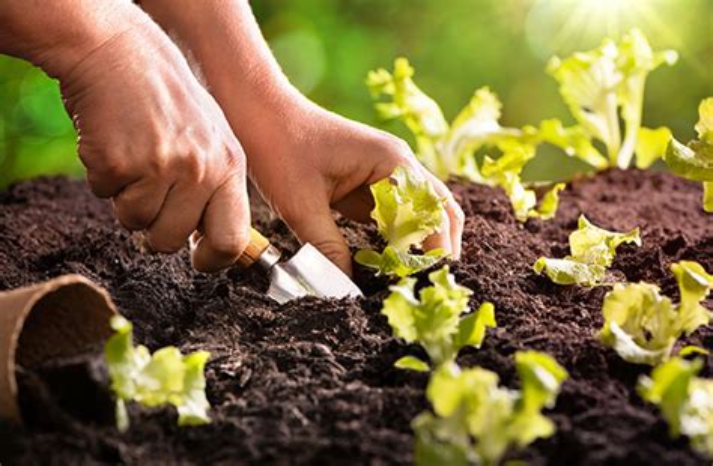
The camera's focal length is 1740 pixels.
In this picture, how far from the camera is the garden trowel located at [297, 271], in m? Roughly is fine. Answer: 1.17 meters
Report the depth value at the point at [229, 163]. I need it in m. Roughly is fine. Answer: 1.12 meters
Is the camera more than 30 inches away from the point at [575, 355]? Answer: yes
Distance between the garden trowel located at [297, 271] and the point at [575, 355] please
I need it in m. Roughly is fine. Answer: 0.24 meters
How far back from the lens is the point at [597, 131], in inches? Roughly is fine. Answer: 62 inches
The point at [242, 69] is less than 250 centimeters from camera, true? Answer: yes
